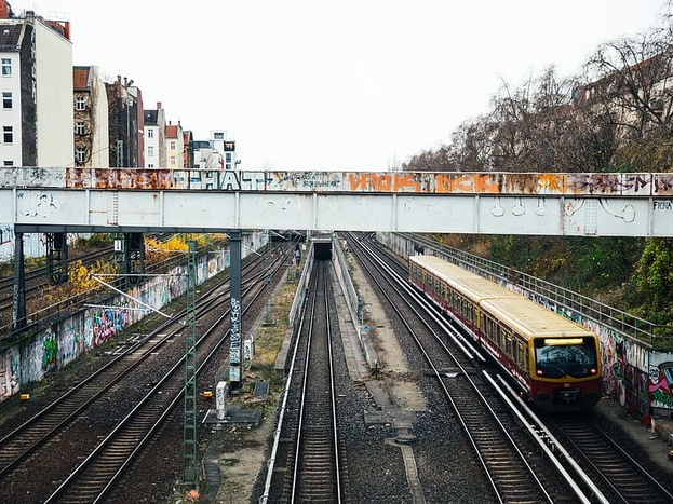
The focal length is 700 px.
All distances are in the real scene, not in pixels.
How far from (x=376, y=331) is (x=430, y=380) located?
367 inches

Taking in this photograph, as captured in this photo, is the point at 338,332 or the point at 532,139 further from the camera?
the point at 532,139

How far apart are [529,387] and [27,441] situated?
12.9 meters

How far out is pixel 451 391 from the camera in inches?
874

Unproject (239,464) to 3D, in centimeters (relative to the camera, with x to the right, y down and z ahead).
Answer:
(-223, 487, 1603)

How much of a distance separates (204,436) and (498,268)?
30.2 meters

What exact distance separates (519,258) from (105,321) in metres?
24.8

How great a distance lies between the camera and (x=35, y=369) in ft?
75.2

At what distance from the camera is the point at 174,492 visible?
14333 millimetres

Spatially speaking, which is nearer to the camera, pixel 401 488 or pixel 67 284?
pixel 401 488

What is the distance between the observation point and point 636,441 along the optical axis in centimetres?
1727

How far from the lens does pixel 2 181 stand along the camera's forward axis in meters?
18.5

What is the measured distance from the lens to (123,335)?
105 ft

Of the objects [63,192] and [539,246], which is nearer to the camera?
[63,192]

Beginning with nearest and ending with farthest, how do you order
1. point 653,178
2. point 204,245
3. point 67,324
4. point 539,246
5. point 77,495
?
point 77,495 < point 653,178 < point 67,324 < point 539,246 < point 204,245

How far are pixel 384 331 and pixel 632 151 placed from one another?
13.3 meters

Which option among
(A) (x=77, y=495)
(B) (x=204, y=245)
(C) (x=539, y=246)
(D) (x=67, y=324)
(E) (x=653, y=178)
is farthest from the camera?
(B) (x=204, y=245)

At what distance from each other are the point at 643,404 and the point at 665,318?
4.71 metres

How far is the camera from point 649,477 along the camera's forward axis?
48.4 ft

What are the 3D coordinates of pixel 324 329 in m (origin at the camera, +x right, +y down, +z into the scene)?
(-0.58, 3.80, 34.25)

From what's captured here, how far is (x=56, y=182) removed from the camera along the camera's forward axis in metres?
18.6

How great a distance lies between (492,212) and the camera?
18.0m

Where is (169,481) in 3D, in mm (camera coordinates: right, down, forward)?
(-3583, 4924, 14970)
